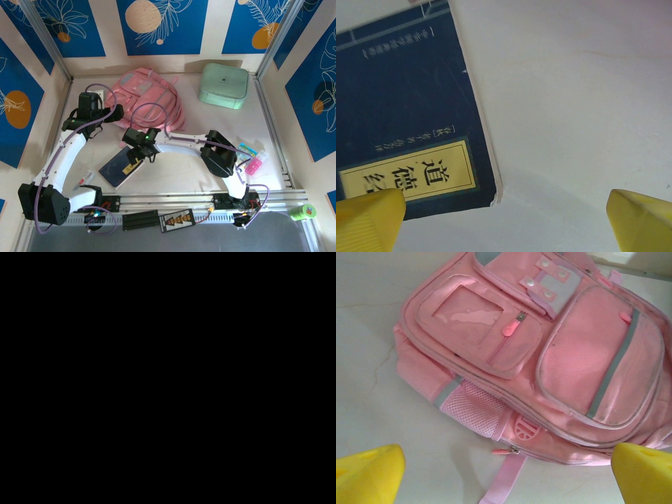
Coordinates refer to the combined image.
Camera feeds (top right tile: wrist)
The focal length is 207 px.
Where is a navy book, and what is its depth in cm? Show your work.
Pixel: (404, 105)
Endpoints: (372, 22), (426, 216)
Apparent span = √((426 − 372)² + (216 − 22)²) = 201 px
True span ≈ 13.3 cm
Depth = focal length × true span ÷ apparent span = 207 × 13.3 ÷ 201 = 13.7 cm
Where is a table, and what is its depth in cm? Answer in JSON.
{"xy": [577, 94], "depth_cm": 13.1}
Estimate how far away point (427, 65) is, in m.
0.127
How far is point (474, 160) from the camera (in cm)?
13.2
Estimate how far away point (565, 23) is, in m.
0.125
